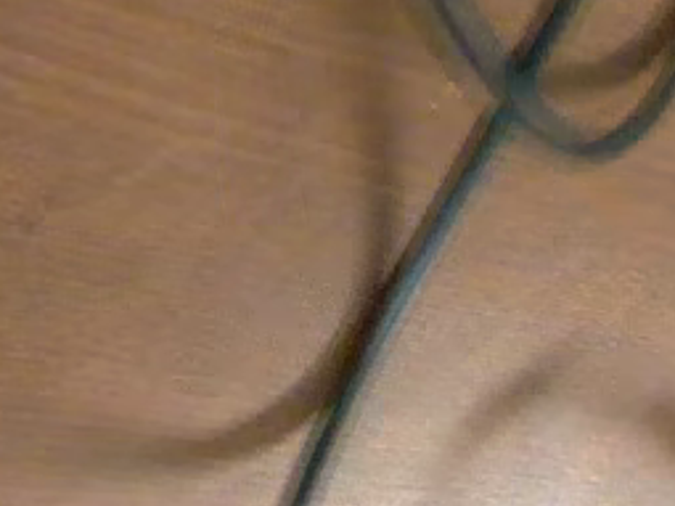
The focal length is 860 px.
Q: What is the true 3D distance from the spot at pixel x=350, y=229 to the spot at pixel x=226, y=218? In cm, please.
A: 2.7 cm
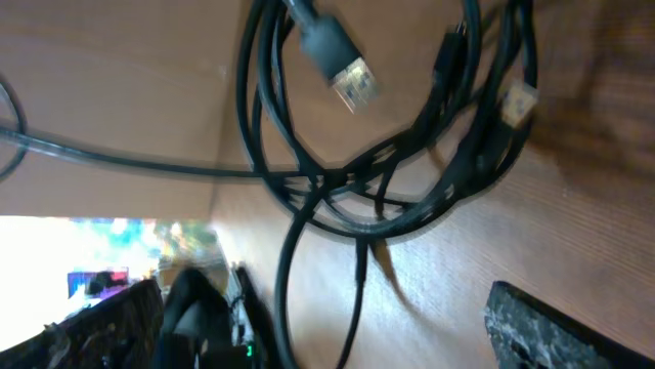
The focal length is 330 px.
Q: What is the true 3D distance from the spot at pixel x=618, y=267 to the spot at pixel x=30, y=228? In cm, please.
A: 282.6 cm
